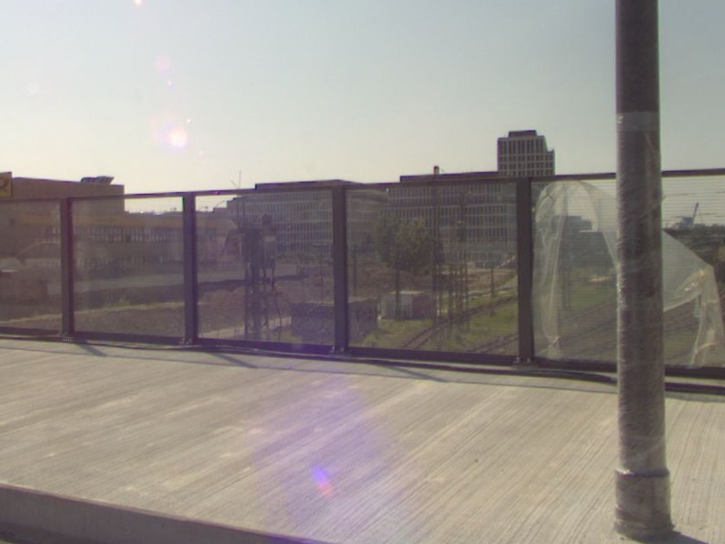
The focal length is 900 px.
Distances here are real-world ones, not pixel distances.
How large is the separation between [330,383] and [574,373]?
7.19ft

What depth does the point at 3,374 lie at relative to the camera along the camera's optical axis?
8755 millimetres

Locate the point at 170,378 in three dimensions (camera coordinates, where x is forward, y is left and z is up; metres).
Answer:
(8.58, 1.86, -0.99)

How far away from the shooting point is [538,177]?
30.0 ft

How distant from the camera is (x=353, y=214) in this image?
995 centimetres

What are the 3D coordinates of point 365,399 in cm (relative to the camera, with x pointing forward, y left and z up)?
(756, -1, -101)

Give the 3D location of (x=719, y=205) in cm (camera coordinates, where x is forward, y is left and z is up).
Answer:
(853, -313, 58)

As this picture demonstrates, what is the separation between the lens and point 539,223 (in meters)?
9.14

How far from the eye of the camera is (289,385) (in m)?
8.17

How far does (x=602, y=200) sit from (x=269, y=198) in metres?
3.56

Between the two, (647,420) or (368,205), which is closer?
(647,420)

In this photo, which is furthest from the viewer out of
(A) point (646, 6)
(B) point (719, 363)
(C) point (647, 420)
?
(B) point (719, 363)

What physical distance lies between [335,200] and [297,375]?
2103 mm

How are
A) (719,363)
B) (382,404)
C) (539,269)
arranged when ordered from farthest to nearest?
(539,269) > (719,363) > (382,404)

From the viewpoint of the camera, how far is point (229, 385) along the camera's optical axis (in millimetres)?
8245

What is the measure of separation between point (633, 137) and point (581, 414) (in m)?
3.16

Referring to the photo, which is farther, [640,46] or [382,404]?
[382,404]

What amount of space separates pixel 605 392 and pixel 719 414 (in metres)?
1.05

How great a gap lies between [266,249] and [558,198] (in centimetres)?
1743

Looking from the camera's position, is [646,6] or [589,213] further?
[589,213]

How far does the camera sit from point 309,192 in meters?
10.1

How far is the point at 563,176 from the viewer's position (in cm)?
907

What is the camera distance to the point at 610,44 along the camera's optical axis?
431cm
